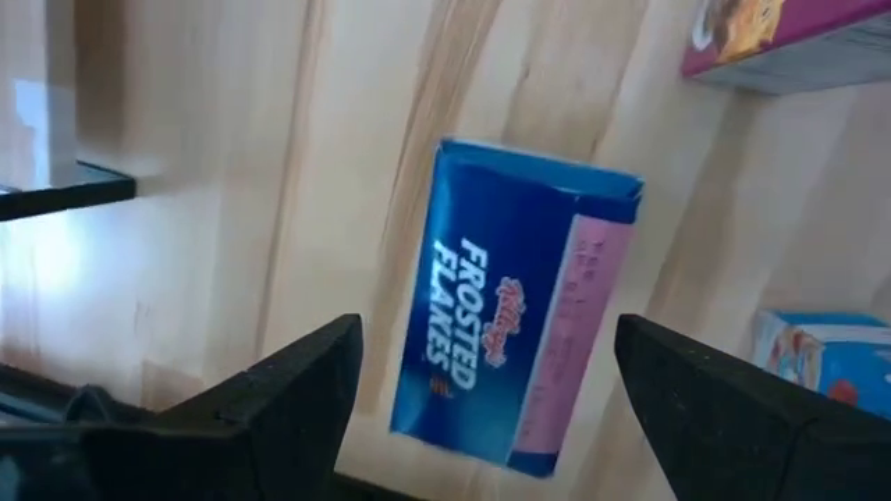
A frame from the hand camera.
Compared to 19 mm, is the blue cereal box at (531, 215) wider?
Yes
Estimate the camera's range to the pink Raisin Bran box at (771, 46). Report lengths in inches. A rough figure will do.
Roughly 5 in
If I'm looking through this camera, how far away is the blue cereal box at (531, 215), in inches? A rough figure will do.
Roughly 4 in
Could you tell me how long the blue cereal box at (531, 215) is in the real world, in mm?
Roughly 69 mm
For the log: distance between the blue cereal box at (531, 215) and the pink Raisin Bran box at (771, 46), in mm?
Roughly 89 mm
